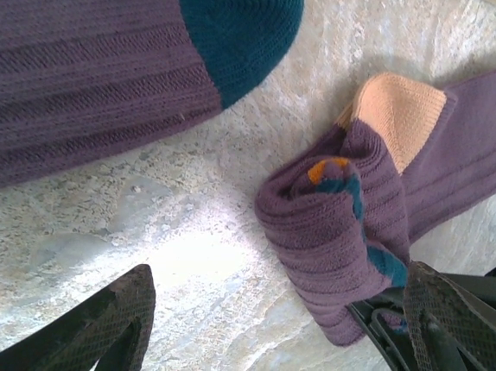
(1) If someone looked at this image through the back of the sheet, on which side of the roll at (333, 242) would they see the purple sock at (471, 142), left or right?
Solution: left
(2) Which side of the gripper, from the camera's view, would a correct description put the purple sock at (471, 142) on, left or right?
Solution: right
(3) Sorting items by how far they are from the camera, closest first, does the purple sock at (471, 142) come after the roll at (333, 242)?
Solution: yes
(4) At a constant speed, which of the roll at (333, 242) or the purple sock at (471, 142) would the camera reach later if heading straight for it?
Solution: the purple sock
